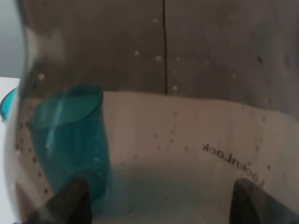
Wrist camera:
Input: What's the depth to the point at (8, 14)?
Output: 475 mm
Input: Which of these is closer to the viewer: the point at (1, 32) or the point at (14, 83)?
Output: The point at (14, 83)
